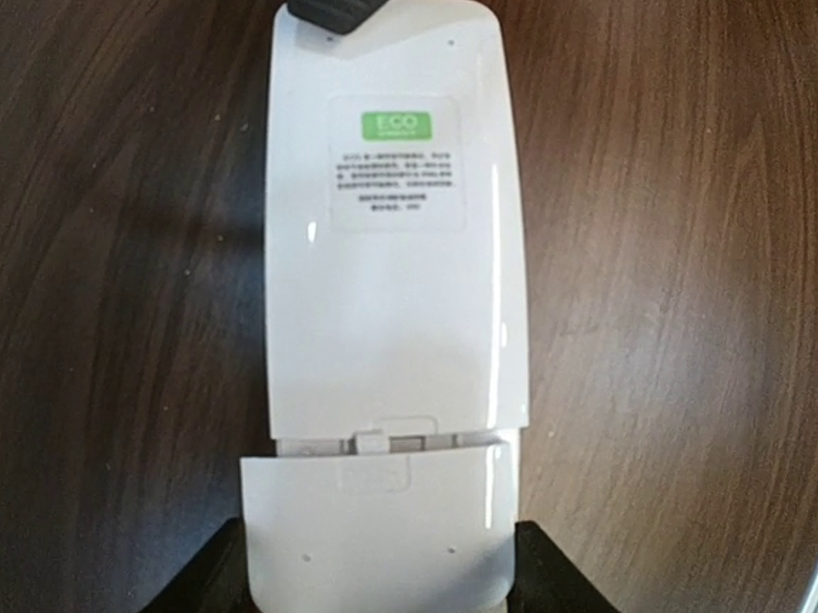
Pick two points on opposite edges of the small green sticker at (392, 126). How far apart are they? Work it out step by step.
Real size ≈ 1.5 cm
Edges: (362, 126), (431, 126)
Apparent size = 431 − 362 = 69 px
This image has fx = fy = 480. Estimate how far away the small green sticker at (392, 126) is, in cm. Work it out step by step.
Depth = focal length × real size ÷ apparent size = 480 × 1.5 ÷ 69 = 10.4 cm
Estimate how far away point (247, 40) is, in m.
0.12
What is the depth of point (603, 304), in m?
0.12
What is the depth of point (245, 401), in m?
0.11
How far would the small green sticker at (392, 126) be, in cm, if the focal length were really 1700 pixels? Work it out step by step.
Depth = focal length × real size ÷ apparent size = 1700 × 1.5 ÷ 69 = 37.0 cm
